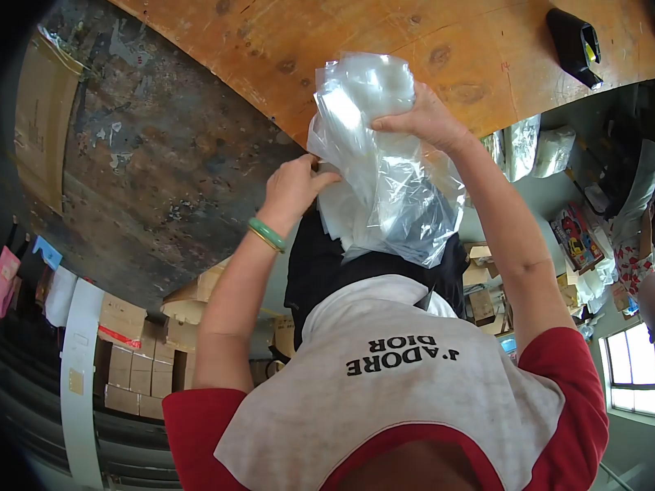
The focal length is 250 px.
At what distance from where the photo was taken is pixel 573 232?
1141 mm

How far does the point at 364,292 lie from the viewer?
0.362 meters

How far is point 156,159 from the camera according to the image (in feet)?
1.304

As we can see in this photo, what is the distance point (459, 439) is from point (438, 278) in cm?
31.2

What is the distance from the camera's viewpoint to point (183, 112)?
32.5 centimetres

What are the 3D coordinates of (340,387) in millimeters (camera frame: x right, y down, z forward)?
(8, 108, 170)

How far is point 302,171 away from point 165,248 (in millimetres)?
591

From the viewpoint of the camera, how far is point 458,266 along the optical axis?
403 millimetres

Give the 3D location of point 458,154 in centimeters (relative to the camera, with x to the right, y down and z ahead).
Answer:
(16.1, -11.6, 27.0)

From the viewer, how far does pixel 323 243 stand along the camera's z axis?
1.586 feet

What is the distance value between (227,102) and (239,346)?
1.167 ft

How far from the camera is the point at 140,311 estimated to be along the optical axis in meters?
1.299

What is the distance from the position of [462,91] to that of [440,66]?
0.194ft

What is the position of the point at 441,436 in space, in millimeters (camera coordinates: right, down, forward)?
(64, 112, 104)

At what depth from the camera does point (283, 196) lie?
13.44 inches

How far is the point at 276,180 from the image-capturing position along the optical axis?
35.2 centimetres
